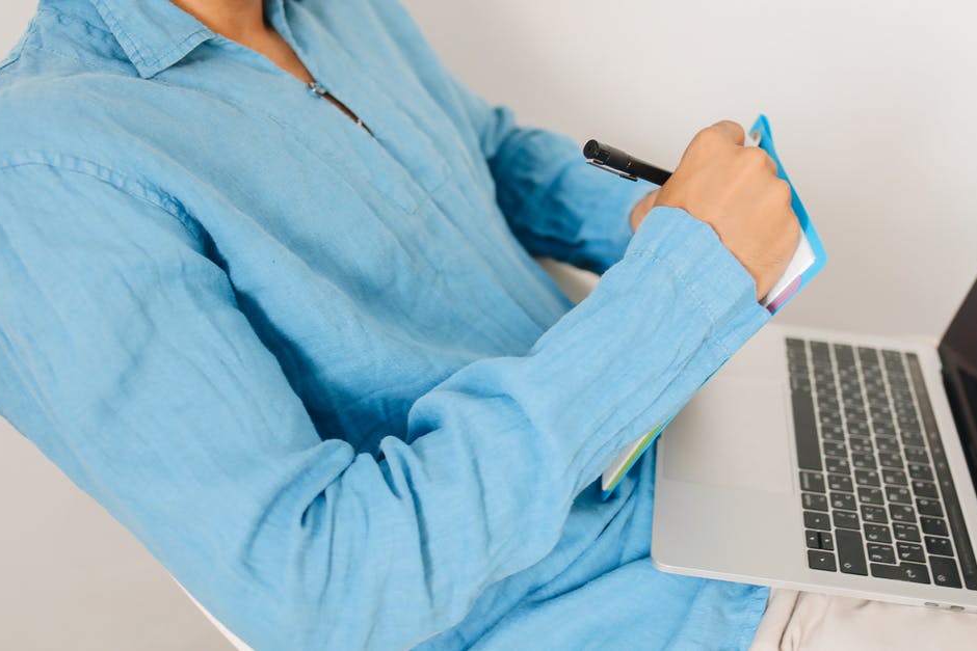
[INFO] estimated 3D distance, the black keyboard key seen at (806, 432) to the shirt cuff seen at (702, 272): 0.335 meters
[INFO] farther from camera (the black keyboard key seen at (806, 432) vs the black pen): the black keyboard key
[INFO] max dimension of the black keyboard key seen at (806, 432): 0.073 meters
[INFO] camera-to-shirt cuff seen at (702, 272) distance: 0.938 meters
